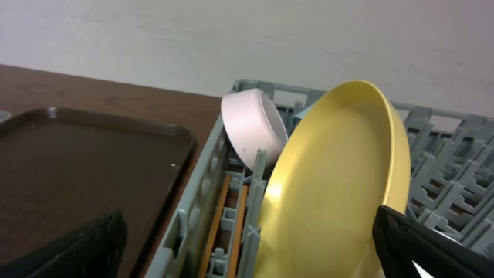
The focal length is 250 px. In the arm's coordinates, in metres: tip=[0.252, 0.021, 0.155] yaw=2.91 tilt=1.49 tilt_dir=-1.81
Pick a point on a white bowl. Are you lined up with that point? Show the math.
White bowl: pixel (255, 127)
Spot straight below the gripper: below the picture
Offset right in the picture ≈ 0.017 m
Offset up in the picture ≈ 0.200 m
Picture right, in the arm's axes = (cos(yaw), sin(yaw)) = (cos(2.91), sin(2.91)) = (-0.973, 0.230)
Picture up, in the arm's axes = (-sin(yaw), cos(yaw)) = (-0.230, -0.973)
Move = offset right × picture right + offset up × picture up = 0.017 × (-0.973, 0.230) + 0.200 × (-0.230, -0.973) = (-0.063, -0.191) m
Goal = tip + move = (0.252, 0.021) + (-0.063, -0.191) = (0.189, -0.170) m
Distance to move = √((-0.063)² + (-0.191)²) = 0.201 m
Lined up (within 0.02 m)? 0.201 ≥ 0.02, so no
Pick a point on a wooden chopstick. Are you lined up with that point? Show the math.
Wooden chopstick: pixel (214, 224)
Spot straight below the gripper: below the picture
Offset right in the picture ≈ -0.020 m
Offset up in the picture ≈ 0.127 m
Picture right, in the arm's axes = (cos(yaw), sin(yaw)) = (cos(2.91), sin(2.91)) = (-0.973, 0.230)
Picture up, in the arm's axes = (-sin(yaw), cos(yaw)) = (-0.230, -0.973)
Move = offset right × picture right + offset up × picture up = -0.020 × (-0.973, 0.230) + 0.127 × (-0.230, -0.973) = (-0.010, -0.128) m
Goal = tip + move = (0.252, 0.021) + (-0.010, -0.128) = (0.242, -0.107) m
Distance to move = √((-0.010)² + (-0.128)²) = 0.128 m
Lined up (within 0.02 m)? 0.128 ≥ 0.02, so no
